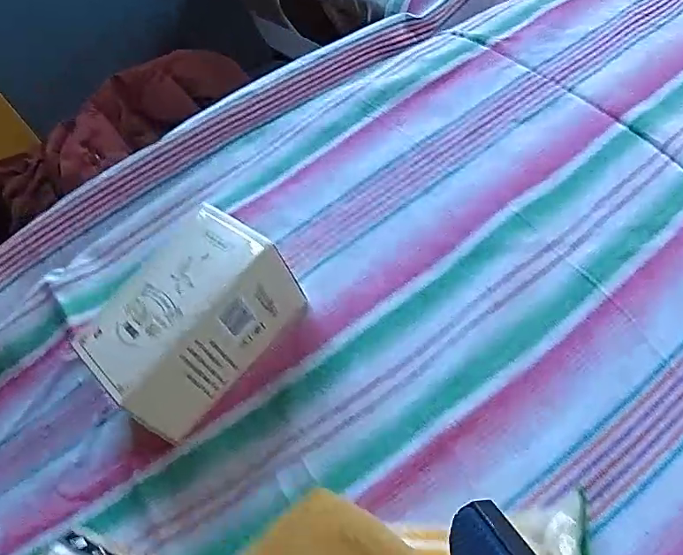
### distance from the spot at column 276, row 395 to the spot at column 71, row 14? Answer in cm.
67.8 centimeters

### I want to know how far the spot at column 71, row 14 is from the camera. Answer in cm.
63.8 centimeters

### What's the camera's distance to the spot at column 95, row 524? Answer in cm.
22.3 centimeters

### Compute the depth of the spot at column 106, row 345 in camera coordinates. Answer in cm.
22.2 centimeters

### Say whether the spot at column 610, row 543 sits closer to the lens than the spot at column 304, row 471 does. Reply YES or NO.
YES

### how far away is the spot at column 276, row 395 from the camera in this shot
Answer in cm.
24.2 centimeters

